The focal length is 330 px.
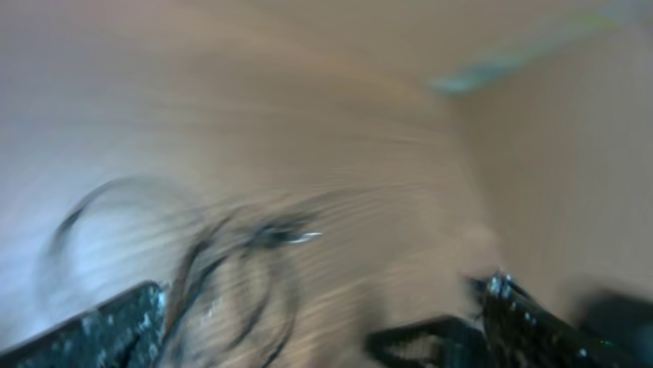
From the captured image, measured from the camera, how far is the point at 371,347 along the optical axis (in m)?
0.29

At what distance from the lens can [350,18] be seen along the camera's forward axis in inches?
20.51

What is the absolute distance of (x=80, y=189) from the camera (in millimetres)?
241

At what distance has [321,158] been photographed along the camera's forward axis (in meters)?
0.46

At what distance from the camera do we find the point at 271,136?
1.321 feet

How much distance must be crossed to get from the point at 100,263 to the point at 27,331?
5.3 cm

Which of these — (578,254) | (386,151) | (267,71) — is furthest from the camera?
(578,254)

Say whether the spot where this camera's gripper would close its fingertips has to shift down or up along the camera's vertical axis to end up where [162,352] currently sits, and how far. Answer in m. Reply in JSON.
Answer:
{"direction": "down", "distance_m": 0.091}

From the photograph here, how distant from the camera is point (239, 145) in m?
0.36

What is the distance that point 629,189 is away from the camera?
0.70 metres

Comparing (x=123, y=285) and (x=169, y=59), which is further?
(x=169, y=59)

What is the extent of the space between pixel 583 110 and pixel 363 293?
2.288 feet

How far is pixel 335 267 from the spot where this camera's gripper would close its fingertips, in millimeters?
317

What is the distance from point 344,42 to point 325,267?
39.1 centimetres

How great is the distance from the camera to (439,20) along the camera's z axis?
23.68 inches

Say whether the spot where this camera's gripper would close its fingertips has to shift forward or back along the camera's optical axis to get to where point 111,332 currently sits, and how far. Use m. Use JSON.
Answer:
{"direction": "back", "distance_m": 0.022}

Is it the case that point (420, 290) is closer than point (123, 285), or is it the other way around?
point (123, 285)

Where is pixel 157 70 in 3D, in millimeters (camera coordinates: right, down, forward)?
(-165, -112, 321)

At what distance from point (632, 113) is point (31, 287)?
38.78 inches

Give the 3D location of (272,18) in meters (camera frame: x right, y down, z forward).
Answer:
(-0.077, -0.234, 0.466)

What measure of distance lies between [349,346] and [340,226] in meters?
0.14

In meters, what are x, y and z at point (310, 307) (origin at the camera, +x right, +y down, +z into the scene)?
(-0.018, 0.132, 0.357)

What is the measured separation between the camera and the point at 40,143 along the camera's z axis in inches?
9.20

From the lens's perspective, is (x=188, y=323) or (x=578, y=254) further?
(x=578, y=254)

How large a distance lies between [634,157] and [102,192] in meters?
0.94

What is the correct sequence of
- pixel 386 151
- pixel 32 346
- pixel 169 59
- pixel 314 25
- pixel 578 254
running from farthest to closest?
pixel 578 254 → pixel 386 151 → pixel 314 25 → pixel 169 59 → pixel 32 346

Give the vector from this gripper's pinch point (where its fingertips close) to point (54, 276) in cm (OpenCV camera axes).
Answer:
(-17.8, 2.6, 12.0)
